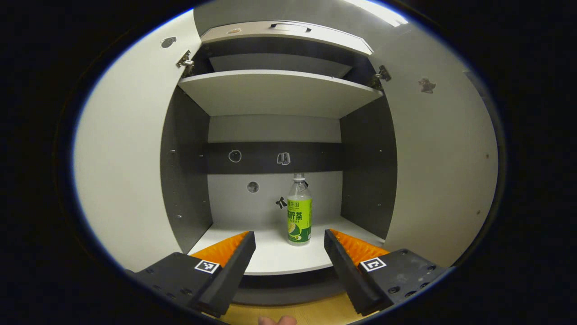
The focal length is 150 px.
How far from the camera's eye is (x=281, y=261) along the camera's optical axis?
25.5cm

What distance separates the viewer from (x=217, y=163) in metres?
0.44

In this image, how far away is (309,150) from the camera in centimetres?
49.9

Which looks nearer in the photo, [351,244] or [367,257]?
[367,257]

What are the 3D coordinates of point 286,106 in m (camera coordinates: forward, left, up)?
(0.414, 0.002, 0.202)

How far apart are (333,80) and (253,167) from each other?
37.1 centimetres

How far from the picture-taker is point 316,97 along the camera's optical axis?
348 mm

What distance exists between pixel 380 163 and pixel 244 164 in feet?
1.34

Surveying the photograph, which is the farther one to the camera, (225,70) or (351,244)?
(225,70)

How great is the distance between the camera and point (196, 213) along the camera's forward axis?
0.32 m

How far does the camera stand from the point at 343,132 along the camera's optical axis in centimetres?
50.8

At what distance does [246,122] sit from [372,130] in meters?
0.40

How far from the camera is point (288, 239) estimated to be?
1.118 feet

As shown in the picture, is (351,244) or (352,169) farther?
(352,169)

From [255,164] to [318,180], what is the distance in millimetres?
230

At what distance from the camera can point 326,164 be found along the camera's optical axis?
0.51m

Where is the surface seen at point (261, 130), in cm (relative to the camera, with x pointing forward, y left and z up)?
(47.0, 8.8, 12.9)
